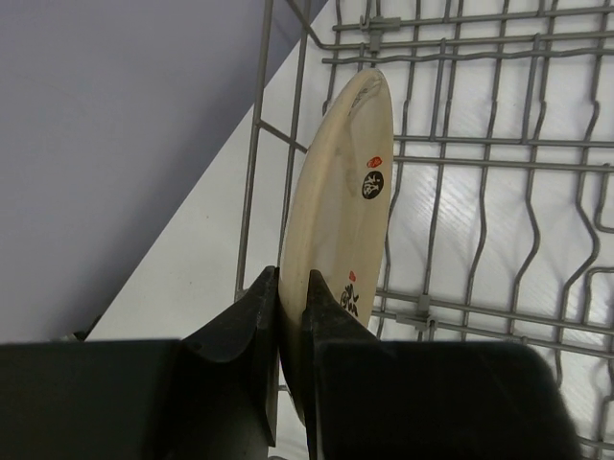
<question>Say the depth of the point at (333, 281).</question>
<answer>18.9 cm</answer>
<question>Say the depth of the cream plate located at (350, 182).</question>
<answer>19.6 cm</answer>
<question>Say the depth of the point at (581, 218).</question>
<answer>23.3 cm</answer>
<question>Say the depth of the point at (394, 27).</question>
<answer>27.4 cm</answer>
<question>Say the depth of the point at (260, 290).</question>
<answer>11.6 cm</answer>
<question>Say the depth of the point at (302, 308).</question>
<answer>10.7 cm</answer>
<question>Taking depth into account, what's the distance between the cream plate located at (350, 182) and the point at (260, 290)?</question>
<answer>9.8 cm</answer>
